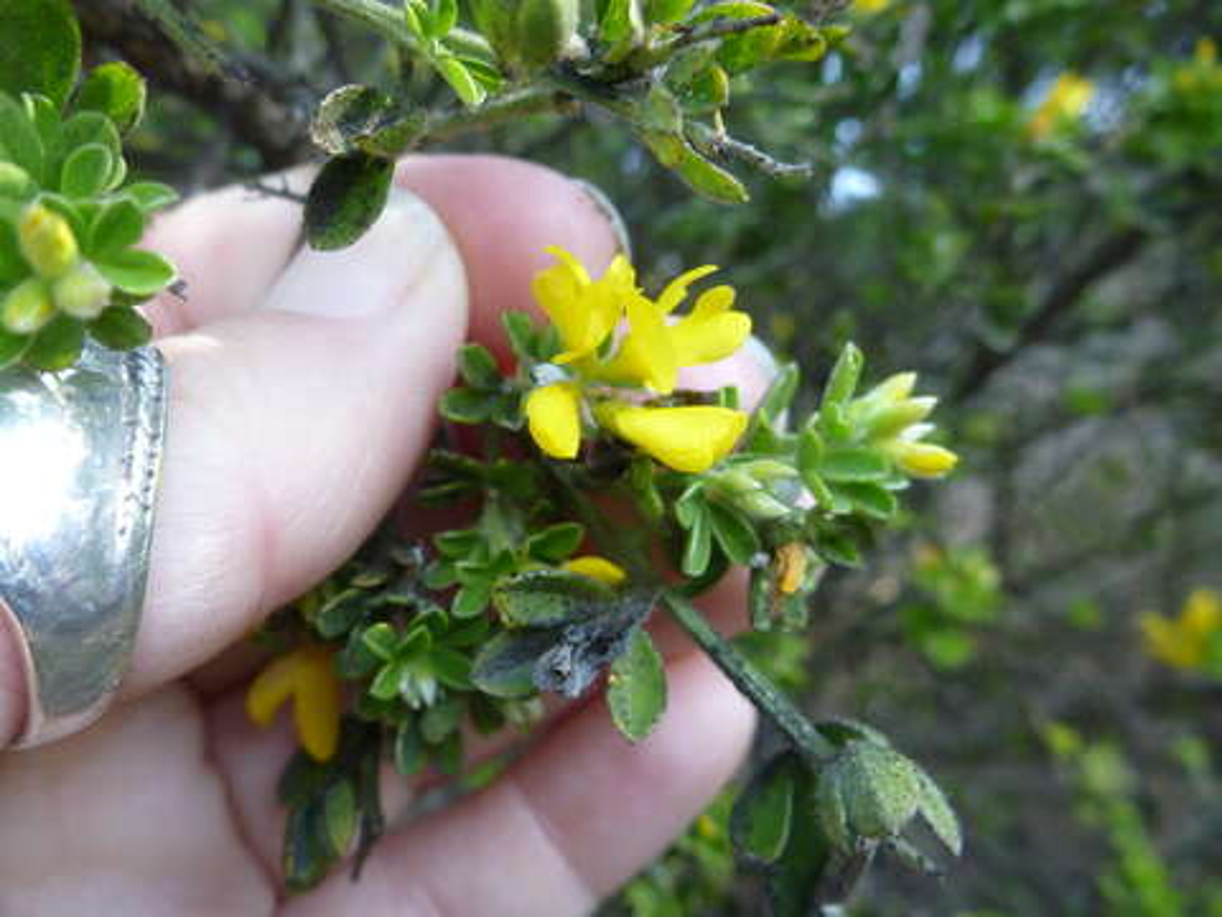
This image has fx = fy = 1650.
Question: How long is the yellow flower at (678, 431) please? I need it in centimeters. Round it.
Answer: Roughly 1 centimeter.

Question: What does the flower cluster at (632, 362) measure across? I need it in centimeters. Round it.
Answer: Roughly 2 centimeters.

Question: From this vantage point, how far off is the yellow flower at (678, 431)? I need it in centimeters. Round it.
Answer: Roughly 13 centimeters.

